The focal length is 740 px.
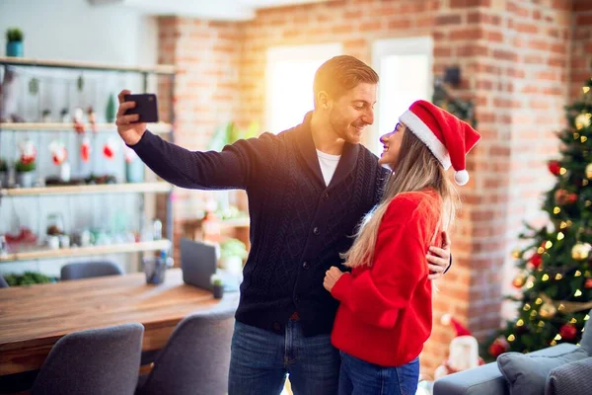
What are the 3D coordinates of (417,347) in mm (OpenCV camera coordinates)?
(346, 424, 2107)

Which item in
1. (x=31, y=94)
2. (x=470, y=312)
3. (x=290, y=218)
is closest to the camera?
(x=290, y=218)

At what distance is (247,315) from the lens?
89.7 inches

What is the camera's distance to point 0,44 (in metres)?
5.09

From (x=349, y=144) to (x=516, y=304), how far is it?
2.75 m

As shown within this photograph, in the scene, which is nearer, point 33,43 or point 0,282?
point 0,282

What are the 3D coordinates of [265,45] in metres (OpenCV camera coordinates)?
(-0.24, -1.20, 5.91)

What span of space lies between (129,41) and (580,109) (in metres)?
3.45

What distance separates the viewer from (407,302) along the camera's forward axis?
204 cm

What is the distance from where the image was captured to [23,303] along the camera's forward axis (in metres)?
3.29

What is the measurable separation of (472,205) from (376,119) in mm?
1091

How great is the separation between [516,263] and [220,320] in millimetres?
2247

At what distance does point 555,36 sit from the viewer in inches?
187

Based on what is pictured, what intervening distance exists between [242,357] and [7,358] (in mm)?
988

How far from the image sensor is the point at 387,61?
500 cm

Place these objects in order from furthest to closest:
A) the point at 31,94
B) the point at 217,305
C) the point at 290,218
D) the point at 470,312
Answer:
the point at 31,94, the point at 470,312, the point at 217,305, the point at 290,218

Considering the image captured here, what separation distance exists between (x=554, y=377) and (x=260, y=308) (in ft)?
3.69

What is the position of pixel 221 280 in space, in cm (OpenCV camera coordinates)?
(-35, 39, 351)

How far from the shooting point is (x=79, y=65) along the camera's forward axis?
498 cm

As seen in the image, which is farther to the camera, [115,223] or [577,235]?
[115,223]

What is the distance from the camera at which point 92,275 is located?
4.08m

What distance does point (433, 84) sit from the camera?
169 inches

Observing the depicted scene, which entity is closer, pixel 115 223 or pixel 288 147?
pixel 288 147
